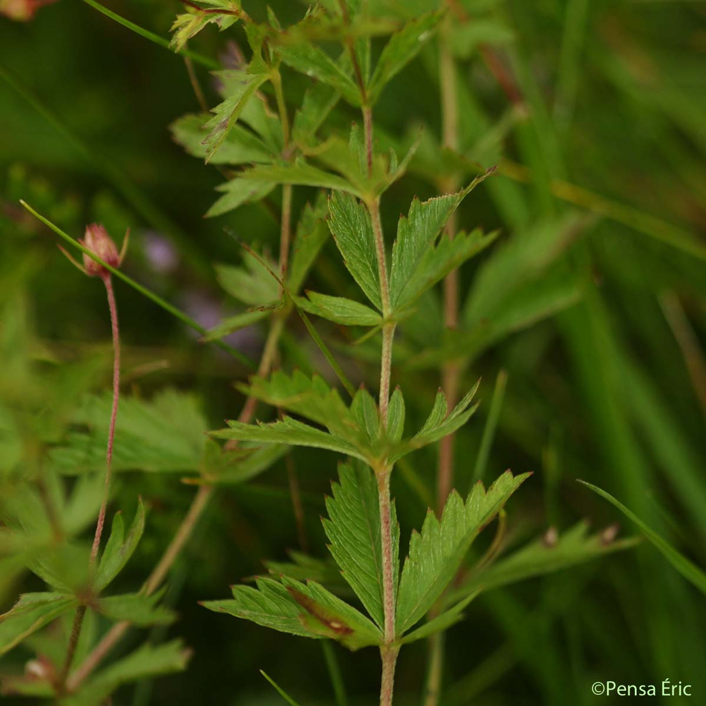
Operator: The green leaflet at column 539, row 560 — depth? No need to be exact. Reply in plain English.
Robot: The camera is 0.13 metres from the green leaflet at column 539, row 560.
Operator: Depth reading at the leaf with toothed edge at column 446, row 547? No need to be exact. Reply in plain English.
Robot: About 0.11 metres.
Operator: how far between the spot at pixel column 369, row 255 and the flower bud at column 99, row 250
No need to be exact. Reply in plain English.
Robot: They're about 0.03 metres apart.
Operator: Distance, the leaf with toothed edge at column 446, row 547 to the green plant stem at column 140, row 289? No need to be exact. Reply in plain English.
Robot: My estimate is 0.04 metres.
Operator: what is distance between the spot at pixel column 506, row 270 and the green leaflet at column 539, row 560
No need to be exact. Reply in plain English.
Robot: Approximately 0.05 metres.
